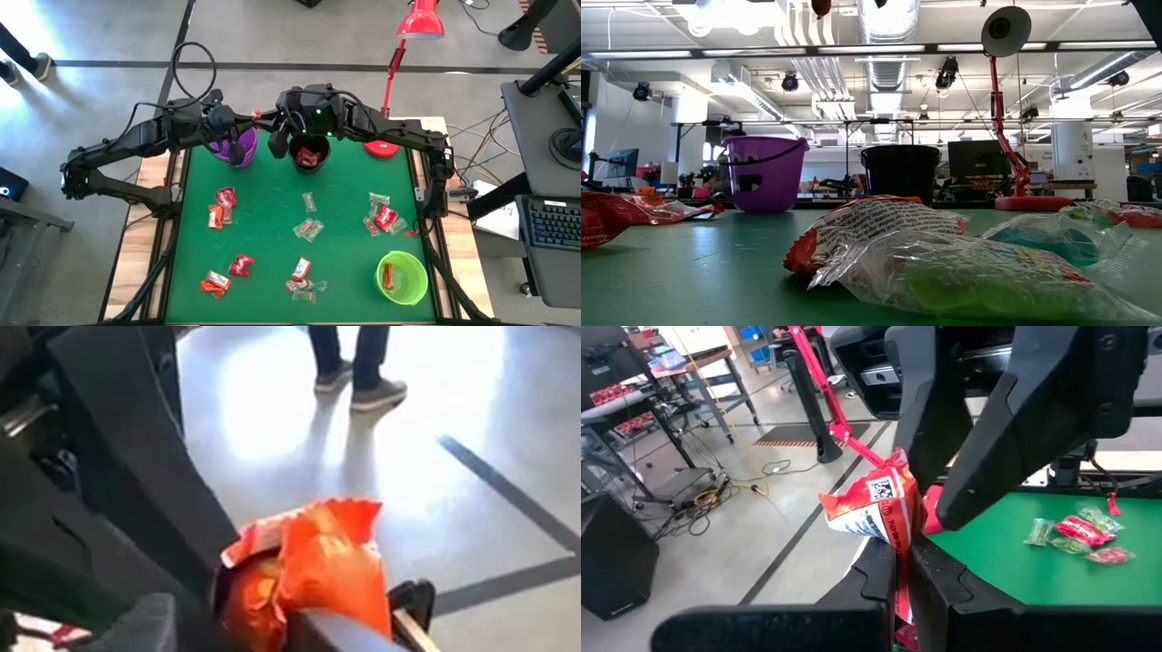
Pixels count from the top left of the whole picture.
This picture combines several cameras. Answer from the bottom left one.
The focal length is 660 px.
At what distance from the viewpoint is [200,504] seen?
0.420 ft

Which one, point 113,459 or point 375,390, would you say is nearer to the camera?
point 113,459

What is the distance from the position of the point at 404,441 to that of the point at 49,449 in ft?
8.215

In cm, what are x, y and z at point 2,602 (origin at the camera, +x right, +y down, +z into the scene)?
(-6.5, 2.5, 14.1)

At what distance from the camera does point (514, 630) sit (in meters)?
1.805

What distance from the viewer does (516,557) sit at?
205.3 centimetres

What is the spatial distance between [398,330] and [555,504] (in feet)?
4.946

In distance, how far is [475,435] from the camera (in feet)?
8.676

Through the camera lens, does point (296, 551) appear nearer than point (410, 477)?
Yes

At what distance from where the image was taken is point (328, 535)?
0.361ft

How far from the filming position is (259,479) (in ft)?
7.773

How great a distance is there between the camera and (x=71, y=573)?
0.382 ft

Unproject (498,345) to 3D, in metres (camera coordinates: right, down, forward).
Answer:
(0.947, -0.665, 3.313)

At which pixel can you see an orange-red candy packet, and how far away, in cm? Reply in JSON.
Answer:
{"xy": [302, 573], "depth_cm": 10.6}

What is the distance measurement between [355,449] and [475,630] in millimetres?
949

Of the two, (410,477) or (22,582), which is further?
(410,477)

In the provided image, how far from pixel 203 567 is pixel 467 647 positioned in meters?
1.732

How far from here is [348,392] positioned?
294.6 cm
